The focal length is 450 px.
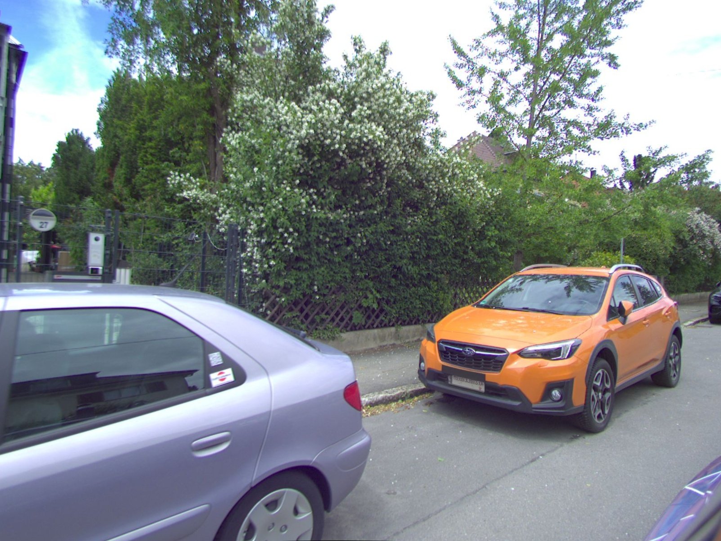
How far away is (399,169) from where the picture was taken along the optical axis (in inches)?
284

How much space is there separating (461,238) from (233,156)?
4.64m

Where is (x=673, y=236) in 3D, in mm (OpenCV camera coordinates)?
(12025, -1244, 17785)

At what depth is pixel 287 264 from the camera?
6508 mm

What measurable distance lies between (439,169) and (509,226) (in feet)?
8.26

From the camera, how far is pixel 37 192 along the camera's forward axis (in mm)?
26778

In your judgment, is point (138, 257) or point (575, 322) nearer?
point (575, 322)

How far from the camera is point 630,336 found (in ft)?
16.1

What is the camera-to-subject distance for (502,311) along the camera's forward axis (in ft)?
16.6

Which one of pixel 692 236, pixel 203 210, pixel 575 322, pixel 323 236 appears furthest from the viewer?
pixel 692 236

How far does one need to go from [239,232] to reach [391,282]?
8.91 feet

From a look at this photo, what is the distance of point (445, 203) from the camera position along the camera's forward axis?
27.2 ft

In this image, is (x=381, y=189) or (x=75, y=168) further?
(x=75, y=168)

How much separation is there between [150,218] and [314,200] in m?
5.42

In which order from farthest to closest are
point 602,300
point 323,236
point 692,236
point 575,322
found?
point 692,236 → point 323,236 → point 602,300 → point 575,322

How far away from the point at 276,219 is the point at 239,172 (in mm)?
1036

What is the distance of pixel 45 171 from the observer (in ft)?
108

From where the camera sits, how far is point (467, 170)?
366 inches

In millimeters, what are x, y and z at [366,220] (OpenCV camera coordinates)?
(89, -769, 7170)

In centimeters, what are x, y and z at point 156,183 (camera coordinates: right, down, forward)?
(-448, -184, 961)

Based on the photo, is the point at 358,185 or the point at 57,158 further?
the point at 57,158

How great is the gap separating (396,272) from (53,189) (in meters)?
18.9

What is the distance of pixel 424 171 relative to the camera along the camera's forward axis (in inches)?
316
